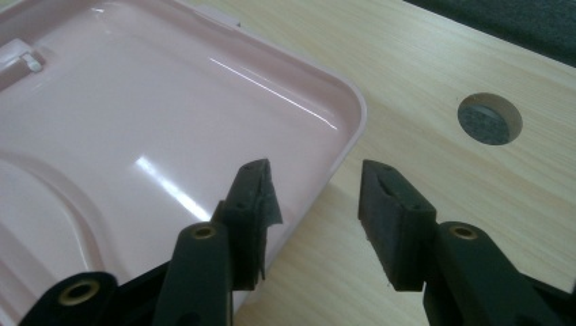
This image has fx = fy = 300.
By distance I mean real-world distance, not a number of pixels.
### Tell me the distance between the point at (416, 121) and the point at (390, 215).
It comes to 195 mm.

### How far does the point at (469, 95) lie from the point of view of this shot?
252 mm from the camera.

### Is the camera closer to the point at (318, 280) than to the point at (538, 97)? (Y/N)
Y.

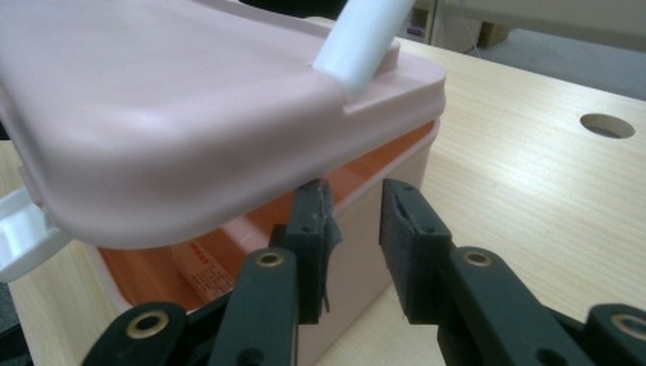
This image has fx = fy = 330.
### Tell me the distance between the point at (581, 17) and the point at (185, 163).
It comes to 1620 mm.

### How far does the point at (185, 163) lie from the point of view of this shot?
74 mm from the camera.

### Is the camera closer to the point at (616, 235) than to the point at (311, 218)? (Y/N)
N.

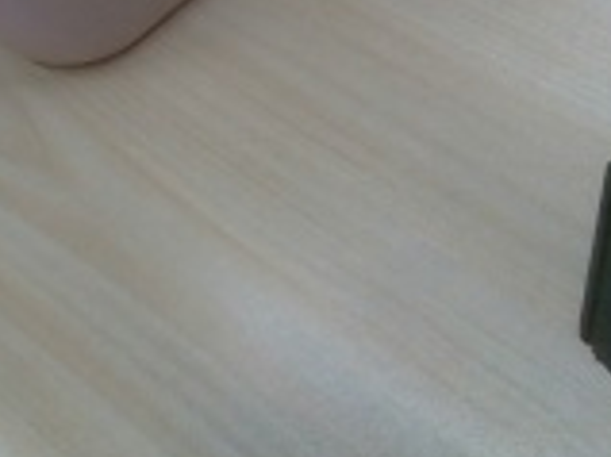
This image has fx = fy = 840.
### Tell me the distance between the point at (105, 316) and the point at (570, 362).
It comes to 80 mm.

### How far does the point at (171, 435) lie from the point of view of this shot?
141 mm from the camera.

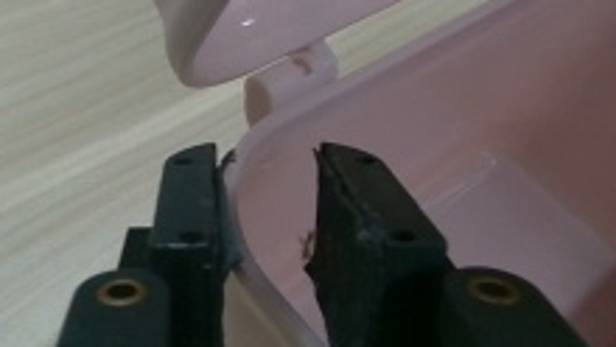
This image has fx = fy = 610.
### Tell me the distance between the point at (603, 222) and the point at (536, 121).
It comes to 56 mm.

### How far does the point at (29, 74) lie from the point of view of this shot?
262 mm from the camera.

